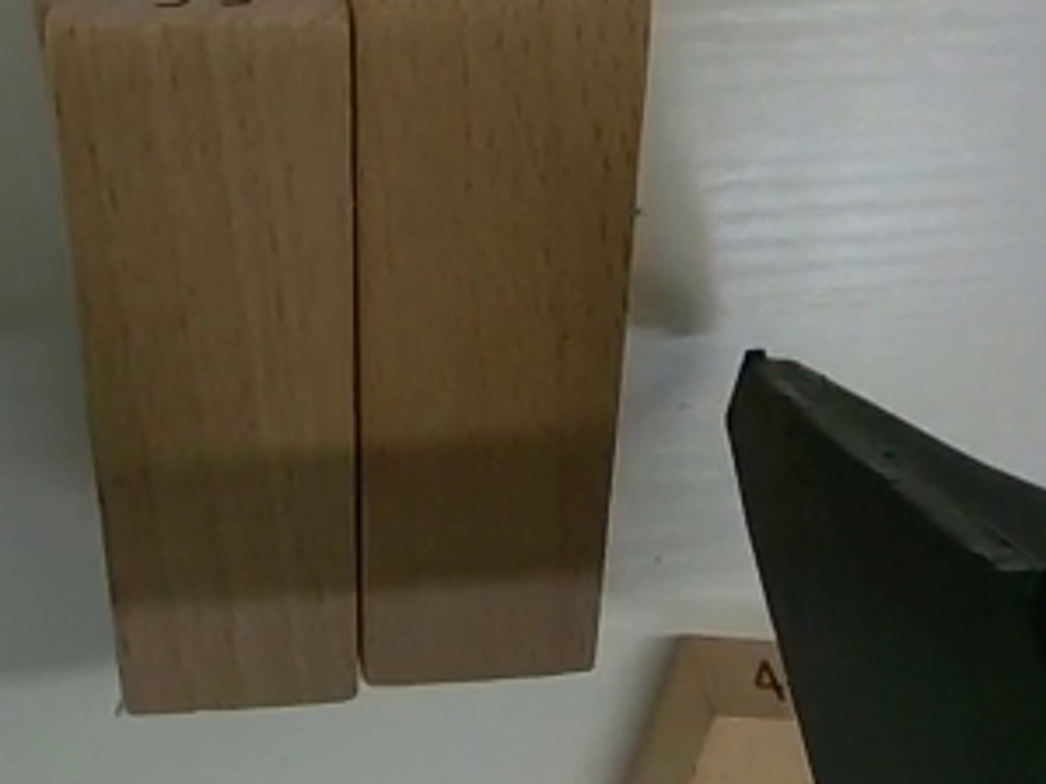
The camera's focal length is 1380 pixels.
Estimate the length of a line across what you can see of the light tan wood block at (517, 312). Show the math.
True size: about 2.4 cm
Endpoints: (361, 316), (624, 310)
Size in pixels = sqrt((624 - 361)^2 + (316 - 310)^2) = 263 px
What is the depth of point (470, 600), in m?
0.139
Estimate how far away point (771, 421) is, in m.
0.137
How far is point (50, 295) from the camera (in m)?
0.150
